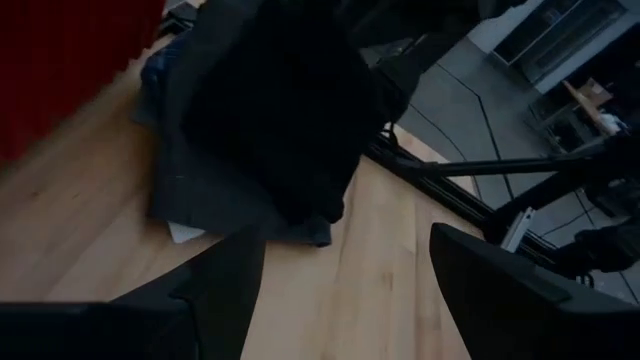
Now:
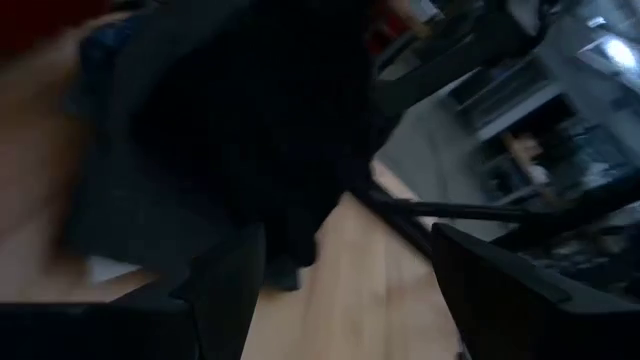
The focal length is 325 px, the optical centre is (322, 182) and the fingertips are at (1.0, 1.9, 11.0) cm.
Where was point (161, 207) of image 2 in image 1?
[215, 185]
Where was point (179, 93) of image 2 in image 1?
[215, 97]
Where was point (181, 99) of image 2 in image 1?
[217, 101]
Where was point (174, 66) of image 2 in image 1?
[208, 77]
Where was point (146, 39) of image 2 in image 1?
[185, 60]
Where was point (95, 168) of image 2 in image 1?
[165, 161]
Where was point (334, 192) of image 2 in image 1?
[351, 160]
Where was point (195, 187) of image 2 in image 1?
[238, 167]
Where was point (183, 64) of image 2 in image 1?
[214, 74]
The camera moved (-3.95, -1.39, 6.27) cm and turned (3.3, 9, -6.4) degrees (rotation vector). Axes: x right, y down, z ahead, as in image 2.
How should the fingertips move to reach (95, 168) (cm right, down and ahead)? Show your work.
Match in image 1: (165, 161)
Lens distortion: small, but the shift is too small to rely on once the turn is undone
Estimated depth ≈ 23.3 cm
Right of the camera ≈ -16.5 cm
Down from the camera ≈ -1.1 cm
From the fingertips = (right, down, depth) − fingertips = (-16.5, -1.1, 23.3) − (1.0, 1.9, 11.0) = (-17.5, -3.0, 12.3) cm
Would closing now pinch that exact spot? no
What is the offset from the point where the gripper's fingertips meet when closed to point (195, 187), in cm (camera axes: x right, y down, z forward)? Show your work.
Match in image 1: (238, 167)
Lens distortion: small
Without the rotation = (238, 167) rotated by (-3.3, -9, 6.4) degrees = (182, 173)
Parallax in y = 173 − 187 = -14 px
Pixels from centre = 173 − 182 = -9 px
Depth = (focal length × move down − pixels from centre × move ahead) / parallax = (325 × (-1.39) − (-9) × 6.27) / (-14) = (-451.75 − (-56.43)) / (-14) = -395.32 / (-14) = 28.2 cm
Right of the camera = (x − centre x) × depth / focal length = (195 − 322) × 28.2 / 325 = -11.0 cm
Down from the camera = (y − centre y) × depth / focal length = (187 − 182) × 28.2 / 325 = 0.4 cm
From the fingertips = (right, down, depth) − fingertips = (-11.0, 0.4, 28.2) − (1.0, 1.9, 11.0) = (-12.0, -1.5, 17.2) cm
Would closing now pinch that exact spot? no
